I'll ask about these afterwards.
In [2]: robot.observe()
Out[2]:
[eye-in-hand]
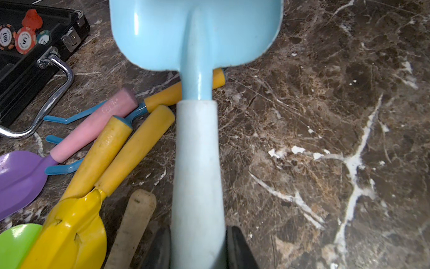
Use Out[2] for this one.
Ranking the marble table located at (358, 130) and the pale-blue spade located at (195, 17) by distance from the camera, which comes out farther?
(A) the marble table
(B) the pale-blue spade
A

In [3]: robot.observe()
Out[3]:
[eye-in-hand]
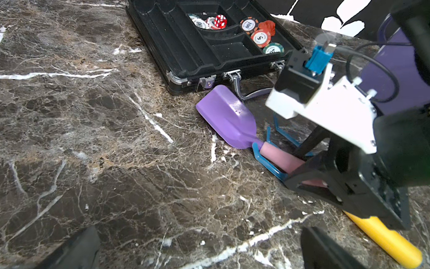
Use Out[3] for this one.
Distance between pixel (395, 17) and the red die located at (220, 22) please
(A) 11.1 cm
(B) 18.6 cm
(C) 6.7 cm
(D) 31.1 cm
D

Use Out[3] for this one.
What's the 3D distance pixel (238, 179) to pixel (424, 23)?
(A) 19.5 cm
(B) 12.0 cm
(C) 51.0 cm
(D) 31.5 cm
A

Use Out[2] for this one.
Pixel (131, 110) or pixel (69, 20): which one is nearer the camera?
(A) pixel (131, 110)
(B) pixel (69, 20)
A

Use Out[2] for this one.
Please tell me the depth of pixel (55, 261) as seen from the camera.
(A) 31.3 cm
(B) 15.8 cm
B

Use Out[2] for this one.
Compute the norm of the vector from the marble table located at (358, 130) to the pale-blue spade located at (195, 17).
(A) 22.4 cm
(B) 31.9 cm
A

